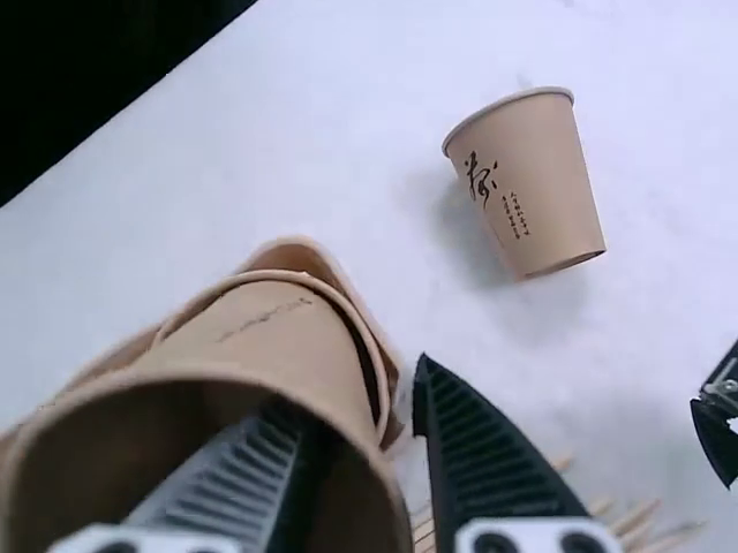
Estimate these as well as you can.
1. Estimate the true distance between the surface at (501, 181) and the surface at (175, 517). Answer in meters.
0.218
2. Estimate the true distance between the surface at (241, 225) and the surface at (246, 263). Answer in meters.
0.028
3. Estimate the true distance between the surface at (115, 134) and the surface at (371, 210). Answer in meters.
0.181
